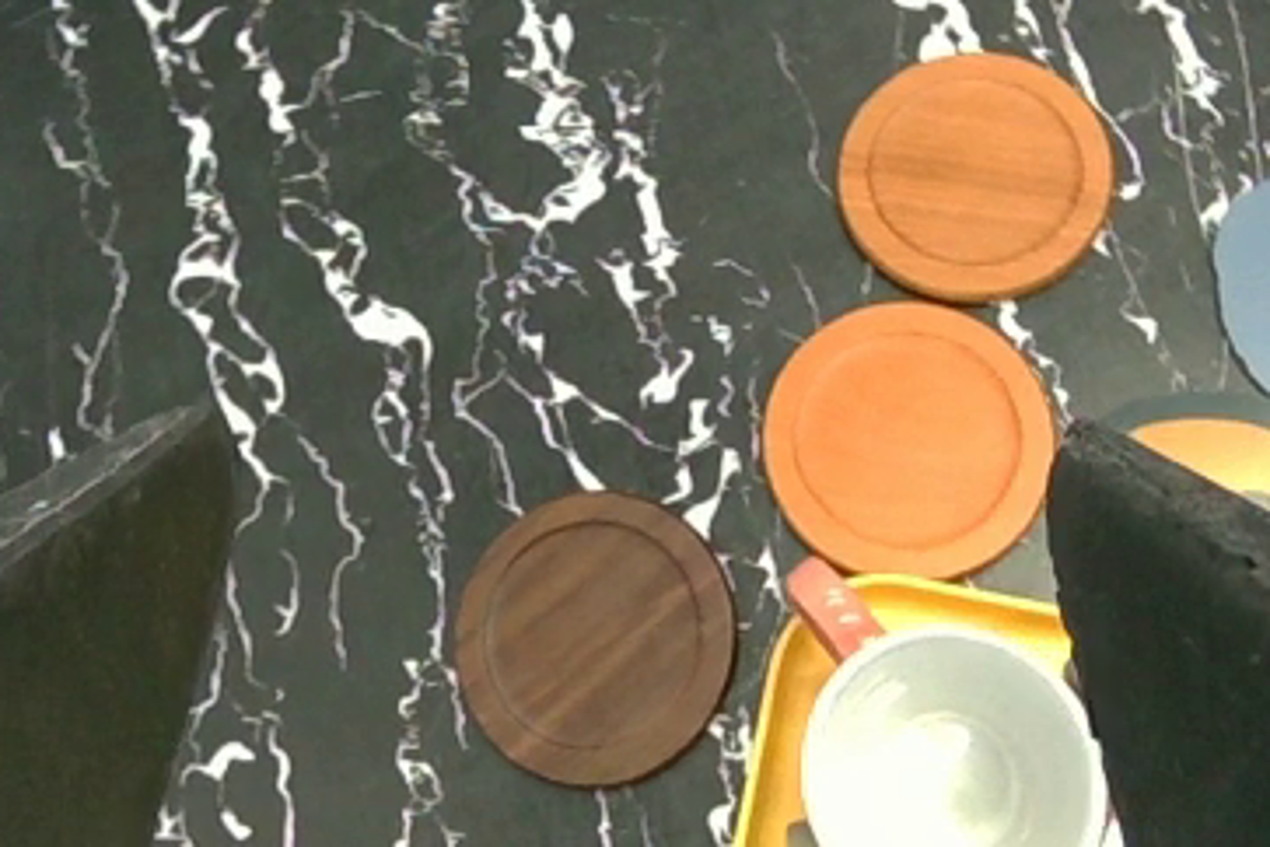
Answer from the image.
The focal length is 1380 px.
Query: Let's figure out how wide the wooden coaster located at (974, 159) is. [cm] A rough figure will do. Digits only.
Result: 9
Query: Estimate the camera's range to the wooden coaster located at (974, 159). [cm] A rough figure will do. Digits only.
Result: 46
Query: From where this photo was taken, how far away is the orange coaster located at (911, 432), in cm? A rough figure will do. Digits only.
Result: 43
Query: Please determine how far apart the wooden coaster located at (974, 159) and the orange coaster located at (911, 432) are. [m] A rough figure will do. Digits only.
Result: 0.10
